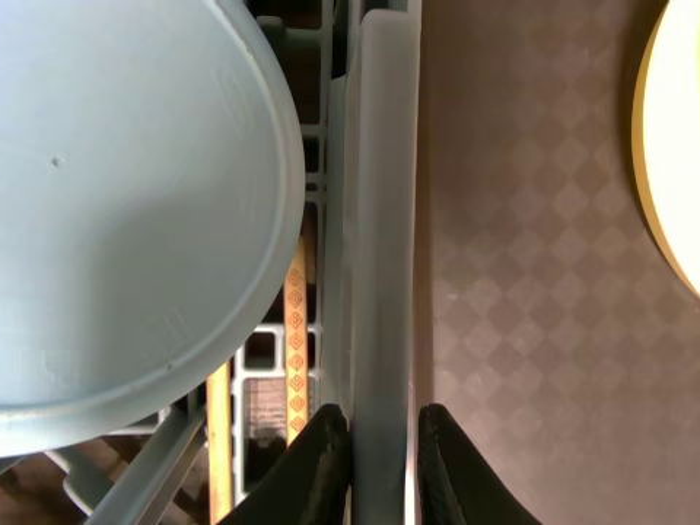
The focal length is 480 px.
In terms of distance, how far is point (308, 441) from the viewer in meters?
0.077

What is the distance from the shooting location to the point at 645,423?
18.9cm

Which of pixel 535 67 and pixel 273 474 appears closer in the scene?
pixel 273 474

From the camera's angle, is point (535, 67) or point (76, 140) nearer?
point (76, 140)

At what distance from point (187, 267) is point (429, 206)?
109 mm

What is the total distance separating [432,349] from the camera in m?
0.182

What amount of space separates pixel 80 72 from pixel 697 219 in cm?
20.3

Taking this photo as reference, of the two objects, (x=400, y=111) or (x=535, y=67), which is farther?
(x=535, y=67)

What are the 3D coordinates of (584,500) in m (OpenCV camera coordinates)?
(0.098, 0.100, 0.190)

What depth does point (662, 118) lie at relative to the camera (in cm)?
16.9

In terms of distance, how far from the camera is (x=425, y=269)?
0.179 m

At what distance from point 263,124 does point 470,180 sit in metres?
0.107

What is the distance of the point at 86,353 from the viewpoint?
0.083 m

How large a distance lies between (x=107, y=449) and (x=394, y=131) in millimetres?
169

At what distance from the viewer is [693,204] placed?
0.174 metres

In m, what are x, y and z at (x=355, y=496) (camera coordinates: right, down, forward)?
(0.001, 0.039, 0.079)

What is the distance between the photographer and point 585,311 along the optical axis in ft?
0.601

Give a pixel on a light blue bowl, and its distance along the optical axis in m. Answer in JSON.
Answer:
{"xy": [53, 219], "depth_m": 0.080}
